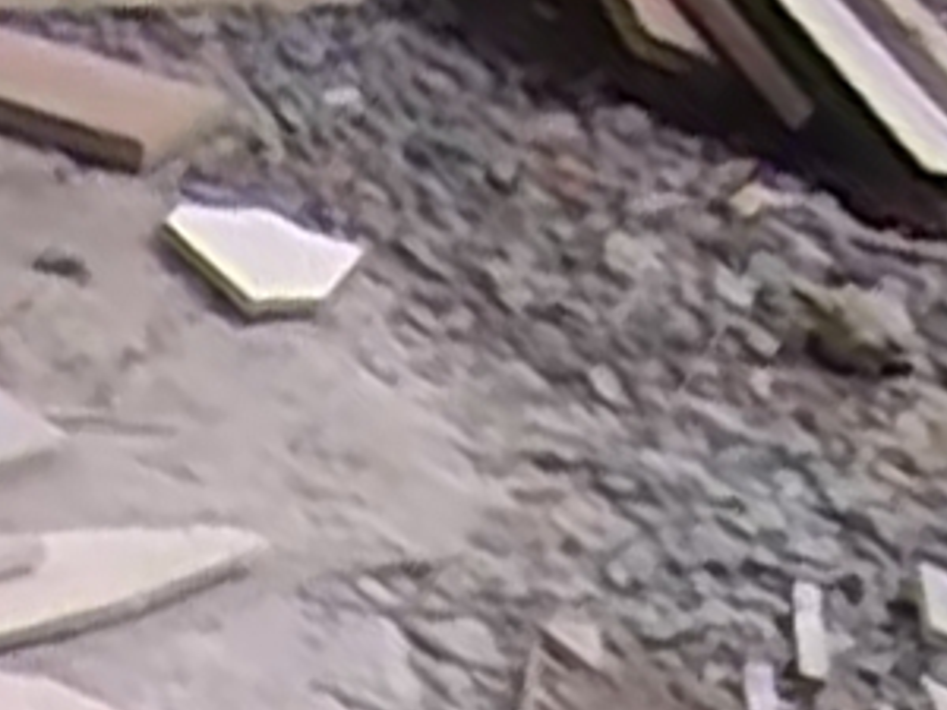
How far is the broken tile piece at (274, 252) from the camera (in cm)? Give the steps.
Edge pixels: (162, 218), (341, 287)
True span ≈ 10.4 cm
Span in the image = √((341 - 162)² + (287 - 218)²) = 192 px
Focal length ≈ 2370 px
Depth = focal length · true span / span in the image = 2370 · 10.4 / 192 = 128.4 cm
